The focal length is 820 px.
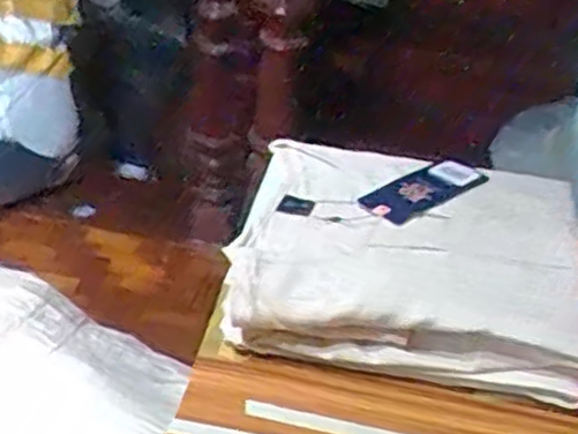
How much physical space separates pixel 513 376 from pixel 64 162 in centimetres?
141.4

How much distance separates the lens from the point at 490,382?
56.0 centimetres

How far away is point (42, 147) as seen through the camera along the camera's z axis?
1785 millimetres

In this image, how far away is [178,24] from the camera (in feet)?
6.027

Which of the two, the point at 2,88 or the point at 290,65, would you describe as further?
the point at 2,88

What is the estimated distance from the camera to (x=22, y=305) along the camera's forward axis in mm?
871

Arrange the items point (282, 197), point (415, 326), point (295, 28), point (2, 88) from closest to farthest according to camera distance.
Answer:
point (415, 326) < point (282, 197) < point (295, 28) < point (2, 88)

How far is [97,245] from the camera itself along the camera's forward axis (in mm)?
1912

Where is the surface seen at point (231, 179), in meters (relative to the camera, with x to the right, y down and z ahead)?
(-0.135, -0.088, 1.911)

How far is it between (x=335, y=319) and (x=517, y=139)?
1.185 metres

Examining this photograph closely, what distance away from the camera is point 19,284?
91.6 centimetres

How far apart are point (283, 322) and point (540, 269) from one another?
0.190m

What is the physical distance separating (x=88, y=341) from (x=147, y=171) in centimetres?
129.5

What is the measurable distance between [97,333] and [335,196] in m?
0.400

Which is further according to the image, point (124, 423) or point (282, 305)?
point (124, 423)

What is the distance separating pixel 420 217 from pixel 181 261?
1.235 meters

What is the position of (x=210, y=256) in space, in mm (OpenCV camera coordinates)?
(-172, 87, 1793)

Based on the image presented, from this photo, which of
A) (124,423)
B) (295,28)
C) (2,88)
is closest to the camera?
(124,423)

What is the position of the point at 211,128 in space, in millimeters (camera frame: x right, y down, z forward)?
(-177, -202, 1870)

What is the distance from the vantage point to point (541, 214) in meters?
0.648

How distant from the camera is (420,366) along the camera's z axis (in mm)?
565

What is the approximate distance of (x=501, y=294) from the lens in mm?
561

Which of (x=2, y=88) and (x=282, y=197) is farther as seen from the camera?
(x=2, y=88)
